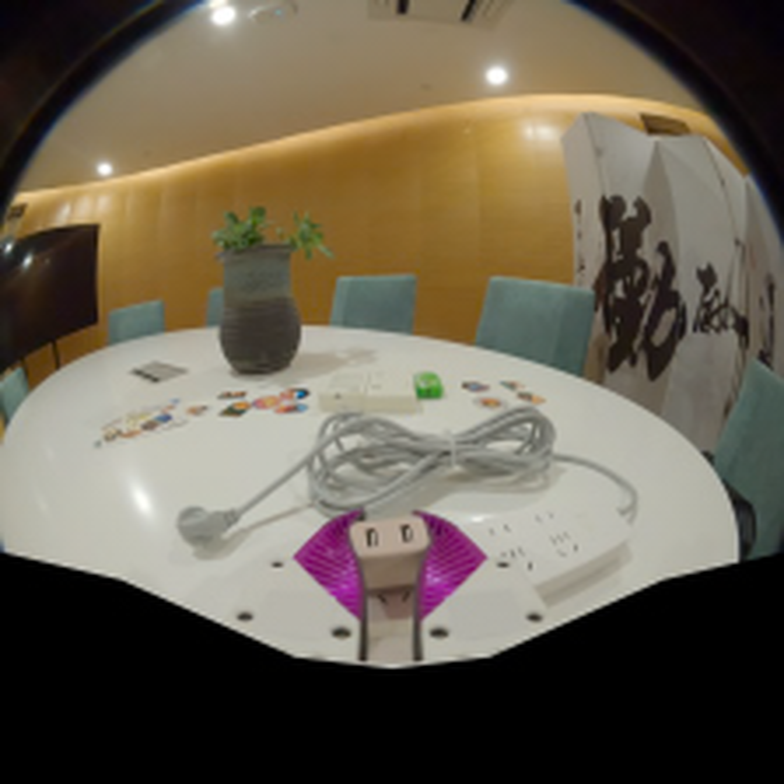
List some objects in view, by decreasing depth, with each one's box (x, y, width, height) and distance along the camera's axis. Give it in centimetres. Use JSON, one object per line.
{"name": "teal chair", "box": [206, 287, 18, 39], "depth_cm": 167.5}
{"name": "teal chair", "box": [329, 276, 87, 56], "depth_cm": 156.8}
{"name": "teal chair", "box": [476, 276, 119, 98], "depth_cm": 104.0}
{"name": "gray notebook", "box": [133, 360, 53, 22], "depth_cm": 67.8}
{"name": "gray plant pot", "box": [217, 245, 84, 129], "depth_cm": 58.4}
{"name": "green plant", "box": [210, 206, 122, 53], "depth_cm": 51.0}
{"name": "white power strip", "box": [318, 371, 102, 42], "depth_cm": 47.5}
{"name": "white power strip", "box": [466, 508, 164, 87], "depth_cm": 17.3}

